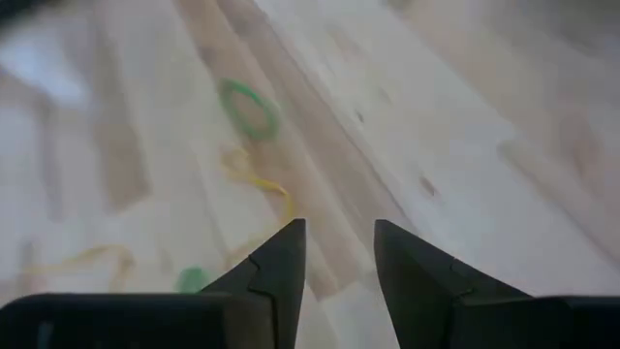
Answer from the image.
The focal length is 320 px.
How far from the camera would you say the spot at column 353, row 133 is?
25 cm
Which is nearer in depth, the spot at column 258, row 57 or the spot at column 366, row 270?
The spot at column 366, row 270
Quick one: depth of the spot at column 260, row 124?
27 cm
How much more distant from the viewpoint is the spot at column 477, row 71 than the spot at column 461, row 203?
4 cm
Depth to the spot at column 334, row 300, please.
20 cm
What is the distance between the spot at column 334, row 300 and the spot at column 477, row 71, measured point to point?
20 cm
